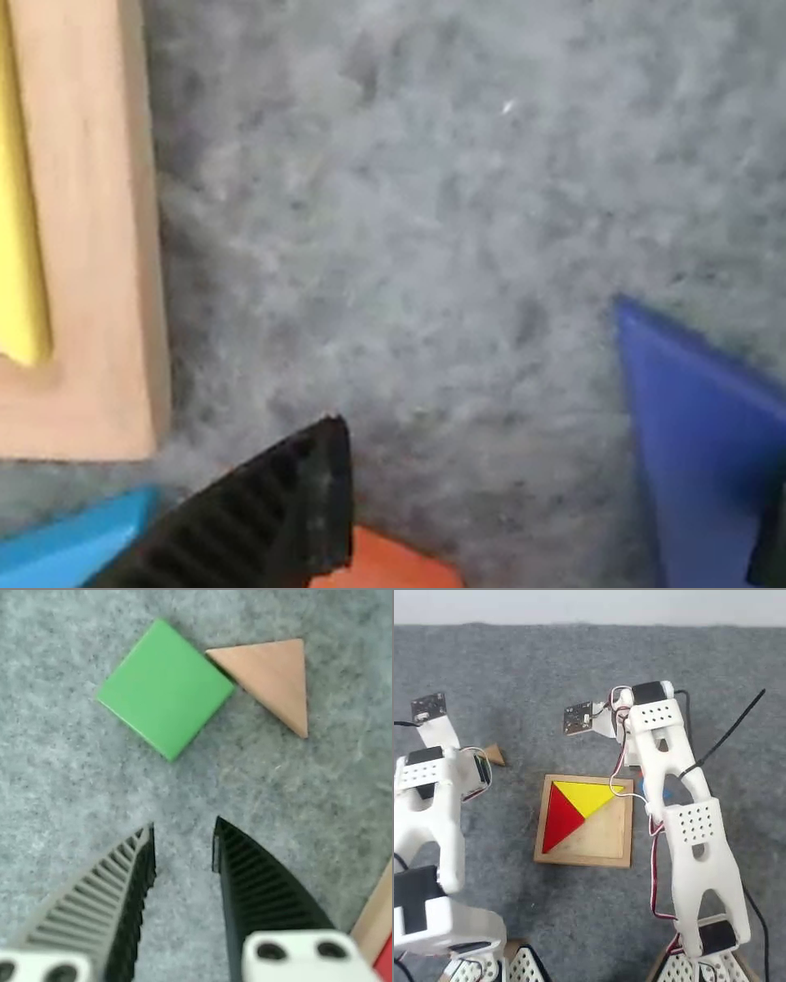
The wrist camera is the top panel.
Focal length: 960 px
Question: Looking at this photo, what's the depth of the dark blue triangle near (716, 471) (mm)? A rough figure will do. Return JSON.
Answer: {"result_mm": 117}

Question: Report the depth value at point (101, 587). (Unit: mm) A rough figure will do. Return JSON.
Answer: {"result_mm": 93}

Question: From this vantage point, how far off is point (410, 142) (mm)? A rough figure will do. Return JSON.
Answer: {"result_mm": 107}

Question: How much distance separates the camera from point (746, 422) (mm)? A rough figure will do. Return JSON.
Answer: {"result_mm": 114}

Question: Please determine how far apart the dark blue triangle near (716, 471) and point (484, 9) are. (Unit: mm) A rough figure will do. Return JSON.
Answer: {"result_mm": 62}

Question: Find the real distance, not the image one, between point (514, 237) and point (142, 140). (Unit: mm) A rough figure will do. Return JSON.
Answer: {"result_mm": 43}

